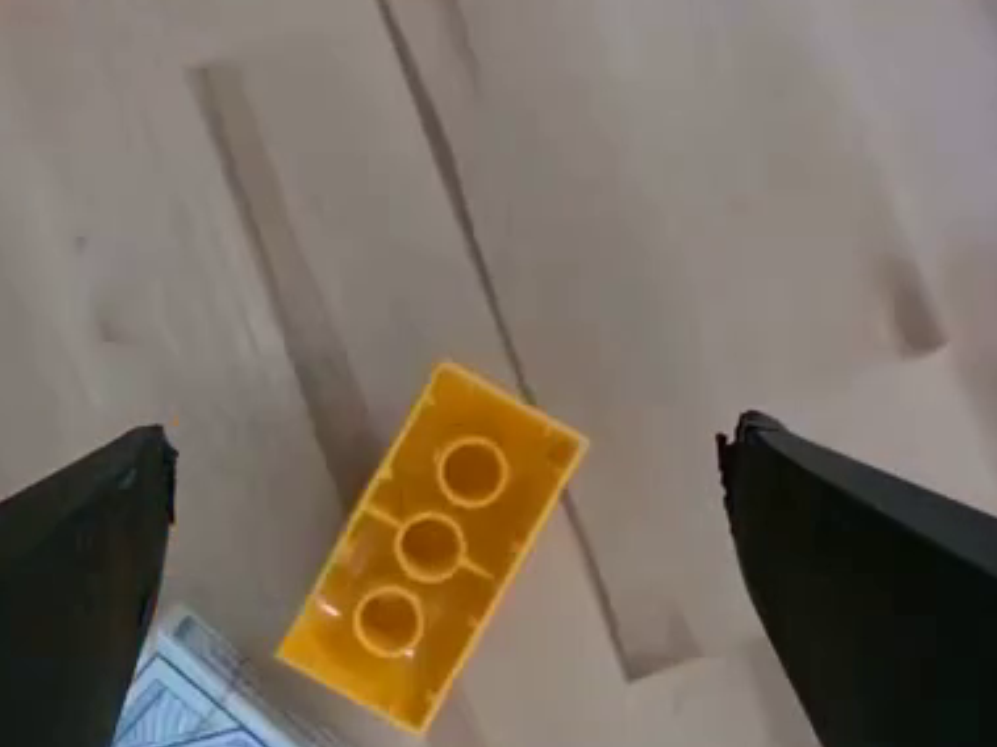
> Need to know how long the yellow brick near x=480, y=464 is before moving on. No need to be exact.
6 centimeters.
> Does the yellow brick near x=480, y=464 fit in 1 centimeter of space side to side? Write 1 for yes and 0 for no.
0
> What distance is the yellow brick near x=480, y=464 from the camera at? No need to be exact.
16 centimeters.
